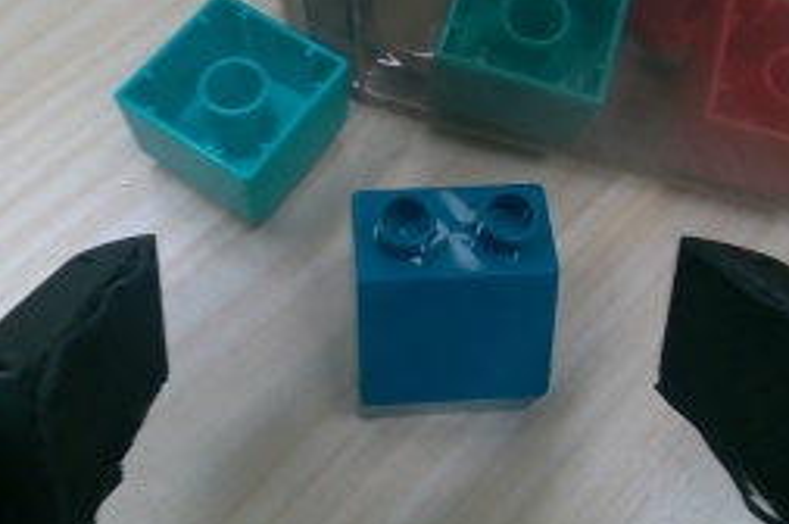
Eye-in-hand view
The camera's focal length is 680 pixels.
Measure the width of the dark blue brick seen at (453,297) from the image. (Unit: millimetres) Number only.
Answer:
31
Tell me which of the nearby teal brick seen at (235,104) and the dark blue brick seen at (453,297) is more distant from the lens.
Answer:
nearby teal brick
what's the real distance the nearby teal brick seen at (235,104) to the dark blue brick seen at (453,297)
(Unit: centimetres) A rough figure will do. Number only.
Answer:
6
